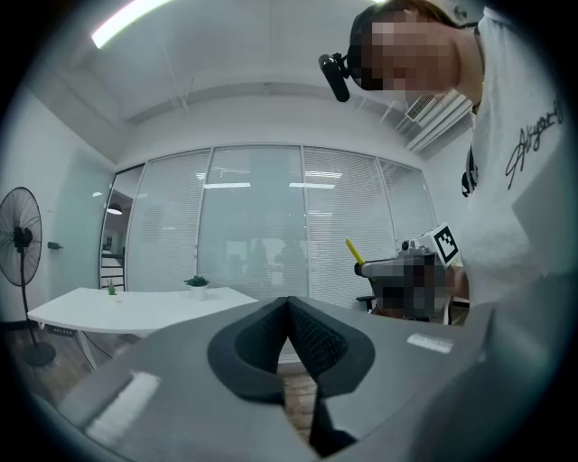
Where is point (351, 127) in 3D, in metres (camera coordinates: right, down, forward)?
(0.989, -1.638, 1.759)

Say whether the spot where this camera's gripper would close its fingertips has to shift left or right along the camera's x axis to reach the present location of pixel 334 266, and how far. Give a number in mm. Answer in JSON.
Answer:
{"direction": "right", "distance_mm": 439}

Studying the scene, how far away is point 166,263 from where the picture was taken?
1.130 m

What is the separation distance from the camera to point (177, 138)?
1420 mm

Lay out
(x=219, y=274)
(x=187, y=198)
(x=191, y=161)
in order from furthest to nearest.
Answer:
(x=191, y=161) → (x=187, y=198) → (x=219, y=274)

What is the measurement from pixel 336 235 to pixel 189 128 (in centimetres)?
254.1

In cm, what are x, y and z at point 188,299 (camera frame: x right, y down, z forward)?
(-65.2, 44.6, 70.1)

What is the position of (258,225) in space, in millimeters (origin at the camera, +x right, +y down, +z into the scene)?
(-302, -48, 1305)

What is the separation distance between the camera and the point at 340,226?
139.2cm

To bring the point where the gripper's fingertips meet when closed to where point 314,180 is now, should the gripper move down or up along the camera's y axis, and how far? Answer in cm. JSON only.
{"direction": "up", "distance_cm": 62.2}

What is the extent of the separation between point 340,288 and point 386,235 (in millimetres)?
859

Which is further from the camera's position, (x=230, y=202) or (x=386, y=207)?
(x=386, y=207)

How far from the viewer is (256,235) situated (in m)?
1.281

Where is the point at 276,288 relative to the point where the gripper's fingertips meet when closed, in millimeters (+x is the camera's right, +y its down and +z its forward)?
(-127, 488, 1088)

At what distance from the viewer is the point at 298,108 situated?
68.00 inches

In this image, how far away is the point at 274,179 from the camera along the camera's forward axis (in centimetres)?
142.6

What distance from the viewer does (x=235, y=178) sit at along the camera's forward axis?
4.556 ft

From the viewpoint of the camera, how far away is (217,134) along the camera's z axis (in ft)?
4.851

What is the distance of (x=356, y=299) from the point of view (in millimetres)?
1219

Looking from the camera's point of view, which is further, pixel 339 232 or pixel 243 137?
pixel 243 137

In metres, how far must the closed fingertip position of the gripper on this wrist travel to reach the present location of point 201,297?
0.905

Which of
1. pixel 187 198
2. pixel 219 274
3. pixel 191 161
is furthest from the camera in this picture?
pixel 191 161

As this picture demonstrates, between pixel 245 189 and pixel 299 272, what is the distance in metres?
1.014

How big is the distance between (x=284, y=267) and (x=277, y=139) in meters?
1.538

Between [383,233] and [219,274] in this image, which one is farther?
[383,233]

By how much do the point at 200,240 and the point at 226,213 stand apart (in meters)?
0.382

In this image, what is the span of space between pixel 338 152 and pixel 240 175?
1.285m
